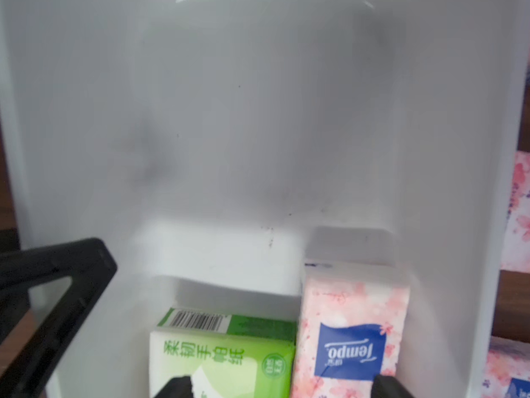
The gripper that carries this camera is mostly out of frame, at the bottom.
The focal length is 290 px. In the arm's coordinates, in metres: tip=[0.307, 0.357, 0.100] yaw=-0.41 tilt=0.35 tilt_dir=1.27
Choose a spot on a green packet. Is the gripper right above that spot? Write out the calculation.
Green packet: at (232, 351)
Going straight down, the gripper lands at: (277, 309)
Offset right in the image: about -0.023 m
Offset up in the image: about -0.011 m
Image right, in the arm's axes = (cos(yaw), sin(yaw)) = (cos(-0.41), sin(-0.41)) = (0.917, -0.399)
Image up, in the arm's axes = (-sin(yaw), cos(yaw)) = (0.399, 0.917)
Move = offset right * image right + offset up * image up = -0.023 * (0.917, -0.399) + (-0.011) * (0.399, 0.917) = (-0.025, -0.001) m
Goal = tip + move = (0.307, 0.357) + (-0.025, -0.001) = (0.282, 0.356) m
Distance to move = sqrt((-0.025)^2 + (-0.001)^2) = 0.025 m
Lined up (within 0.02 m)? 0.025 >= 0.02, so no
